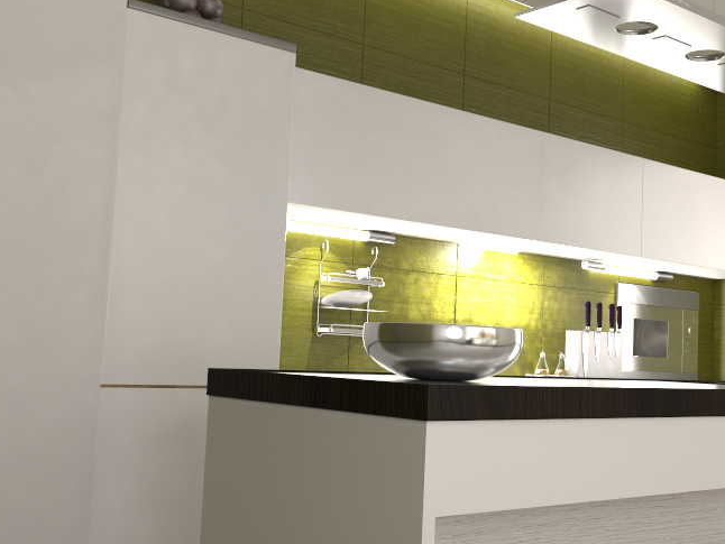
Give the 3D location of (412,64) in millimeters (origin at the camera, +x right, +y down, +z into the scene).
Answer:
(197, -813, 3886)

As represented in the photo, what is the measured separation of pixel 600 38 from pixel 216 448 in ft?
4.52

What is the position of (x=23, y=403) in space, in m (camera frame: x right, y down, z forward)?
(-0.82, 0.32, 2.46)

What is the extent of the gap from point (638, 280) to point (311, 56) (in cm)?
205

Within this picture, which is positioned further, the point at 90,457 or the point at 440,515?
the point at 90,457

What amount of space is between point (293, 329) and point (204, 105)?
992 mm

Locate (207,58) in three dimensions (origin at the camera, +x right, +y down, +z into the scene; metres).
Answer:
(-0.43, -0.60, 2.80)

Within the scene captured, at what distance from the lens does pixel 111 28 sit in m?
2.63

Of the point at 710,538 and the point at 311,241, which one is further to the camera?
the point at 311,241

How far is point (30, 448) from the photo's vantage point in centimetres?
247

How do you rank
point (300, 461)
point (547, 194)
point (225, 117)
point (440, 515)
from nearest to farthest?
1. point (440, 515)
2. point (300, 461)
3. point (225, 117)
4. point (547, 194)

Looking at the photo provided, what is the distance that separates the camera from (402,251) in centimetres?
382

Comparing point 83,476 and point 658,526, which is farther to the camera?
point 83,476

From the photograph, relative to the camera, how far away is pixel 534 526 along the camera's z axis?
6.23 ft

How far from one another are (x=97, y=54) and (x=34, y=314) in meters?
0.69

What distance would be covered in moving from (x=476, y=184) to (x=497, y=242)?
15.4 inches

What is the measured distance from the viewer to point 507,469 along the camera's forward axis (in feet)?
5.15

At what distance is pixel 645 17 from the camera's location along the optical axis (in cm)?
229

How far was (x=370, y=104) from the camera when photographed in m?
3.32

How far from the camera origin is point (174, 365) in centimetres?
271

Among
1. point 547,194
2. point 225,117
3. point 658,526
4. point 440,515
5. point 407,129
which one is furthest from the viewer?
point 547,194

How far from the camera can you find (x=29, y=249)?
2.49 meters

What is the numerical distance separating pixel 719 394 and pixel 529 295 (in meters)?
2.32
